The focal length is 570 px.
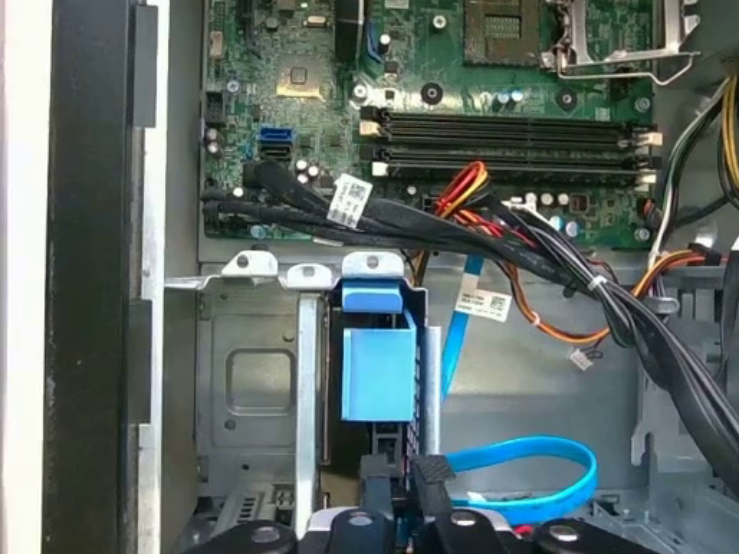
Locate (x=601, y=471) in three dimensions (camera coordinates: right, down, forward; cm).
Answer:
(13.4, 11.2, 33.1)

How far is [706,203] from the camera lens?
326 millimetres

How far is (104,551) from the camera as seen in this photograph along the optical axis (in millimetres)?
140

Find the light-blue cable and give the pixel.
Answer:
(525, 455)

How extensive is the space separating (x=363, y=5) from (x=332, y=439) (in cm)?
17.4

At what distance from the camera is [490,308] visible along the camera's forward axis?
0.26 meters

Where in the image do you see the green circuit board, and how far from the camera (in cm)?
(482, 55), 30.5 cm

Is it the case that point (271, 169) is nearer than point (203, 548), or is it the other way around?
point (203, 548)

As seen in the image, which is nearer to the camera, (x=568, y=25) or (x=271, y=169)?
(x=271, y=169)

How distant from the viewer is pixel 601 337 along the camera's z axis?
0.986 feet

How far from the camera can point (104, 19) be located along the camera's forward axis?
138 mm

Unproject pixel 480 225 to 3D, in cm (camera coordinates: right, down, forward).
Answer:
(4.9, -2.3, 25.4)

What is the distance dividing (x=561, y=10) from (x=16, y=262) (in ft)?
1.07

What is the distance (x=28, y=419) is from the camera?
0.31 meters

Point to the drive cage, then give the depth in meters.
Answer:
(308, 400), 0.163 meters

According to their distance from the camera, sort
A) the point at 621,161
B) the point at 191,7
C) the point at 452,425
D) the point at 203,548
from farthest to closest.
the point at 452,425
the point at 621,161
the point at 191,7
the point at 203,548

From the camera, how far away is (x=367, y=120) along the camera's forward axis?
284 millimetres

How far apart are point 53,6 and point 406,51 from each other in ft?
0.66

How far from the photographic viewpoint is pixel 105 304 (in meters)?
0.14

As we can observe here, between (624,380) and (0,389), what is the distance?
349 mm
